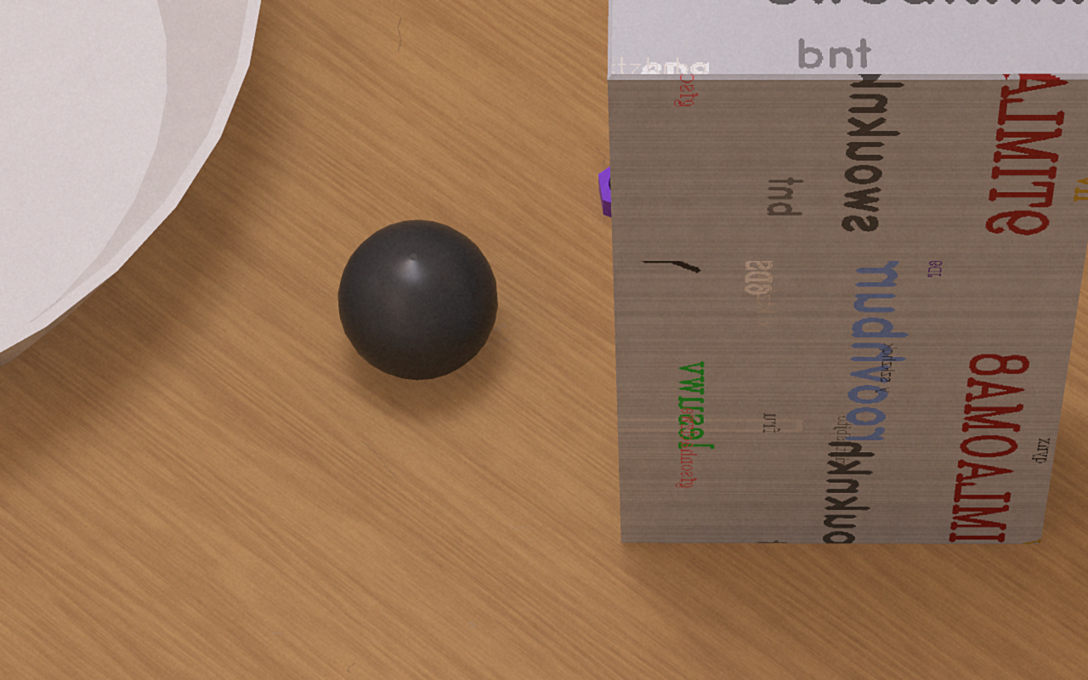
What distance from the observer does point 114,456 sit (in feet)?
3.070

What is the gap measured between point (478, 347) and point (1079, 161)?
7.55 inches

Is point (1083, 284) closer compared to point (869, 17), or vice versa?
point (869, 17)

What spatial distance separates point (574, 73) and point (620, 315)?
16.5cm

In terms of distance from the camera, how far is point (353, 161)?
3.203 ft

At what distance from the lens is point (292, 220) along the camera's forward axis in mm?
968

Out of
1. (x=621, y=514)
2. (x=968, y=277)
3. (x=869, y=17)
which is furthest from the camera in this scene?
(x=621, y=514)

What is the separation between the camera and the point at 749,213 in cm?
80.1

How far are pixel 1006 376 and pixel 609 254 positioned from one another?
13.8 cm

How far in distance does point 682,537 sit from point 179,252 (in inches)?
5.65

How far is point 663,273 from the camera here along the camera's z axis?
2.692ft

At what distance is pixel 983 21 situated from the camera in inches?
30.14

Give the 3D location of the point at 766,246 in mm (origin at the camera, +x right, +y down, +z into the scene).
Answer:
(45, -19, 811)

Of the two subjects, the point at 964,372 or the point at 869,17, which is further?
the point at 964,372

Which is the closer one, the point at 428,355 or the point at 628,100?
the point at 628,100

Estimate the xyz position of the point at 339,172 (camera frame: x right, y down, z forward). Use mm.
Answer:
(-49, -40, 975)

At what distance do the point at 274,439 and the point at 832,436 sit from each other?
0.456 ft

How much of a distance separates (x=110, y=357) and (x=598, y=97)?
13.6 cm

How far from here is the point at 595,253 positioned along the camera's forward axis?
961 mm

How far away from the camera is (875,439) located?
2.875ft

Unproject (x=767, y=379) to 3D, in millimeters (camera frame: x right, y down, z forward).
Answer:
(47, 8, 856)

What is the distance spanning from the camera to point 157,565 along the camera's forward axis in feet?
3.021

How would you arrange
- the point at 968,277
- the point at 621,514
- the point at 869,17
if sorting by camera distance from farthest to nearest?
the point at 621,514 > the point at 968,277 > the point at 869,17
